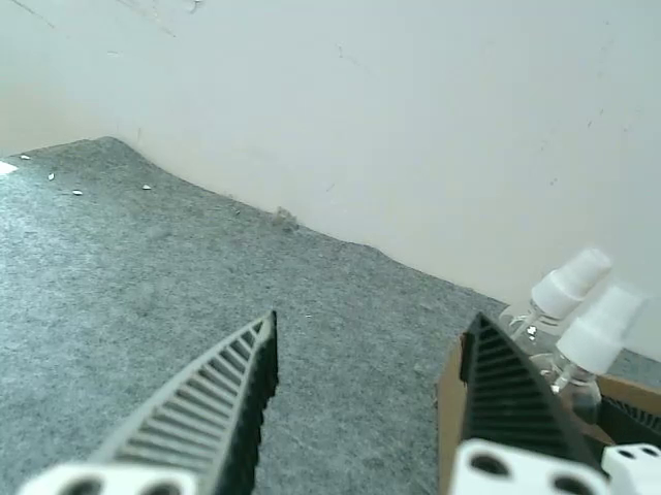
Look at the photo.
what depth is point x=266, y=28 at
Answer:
453 mm
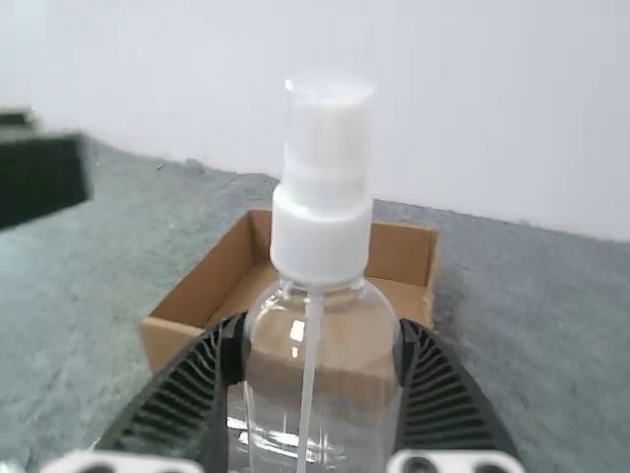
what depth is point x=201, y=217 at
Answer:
477 mm
